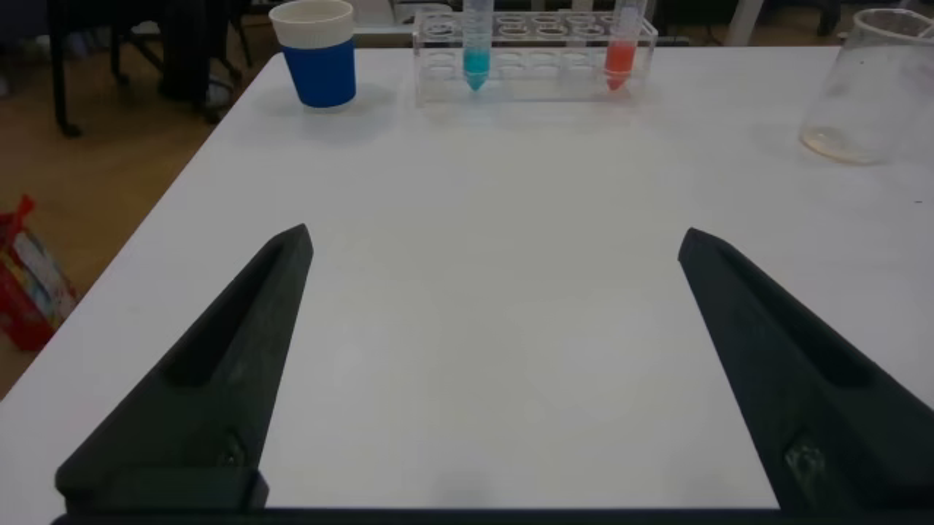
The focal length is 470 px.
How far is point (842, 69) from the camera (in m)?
0.384
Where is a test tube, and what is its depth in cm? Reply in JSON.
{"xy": [475, 24], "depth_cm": 44.7}
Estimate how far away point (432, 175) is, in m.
0.400
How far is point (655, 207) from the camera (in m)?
0.368
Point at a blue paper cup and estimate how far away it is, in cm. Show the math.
Pixel: (313, 22)
Edges: (285, 56), (354, 53)
Apparent span = sqrt((354 - 285)^2 + (56 - 53)^2) = 69 px
Physical span: about 6.4 cm
Distance = focal length * physical span / apparent span = 470 * 6.4 / 69 = 43.6 cm
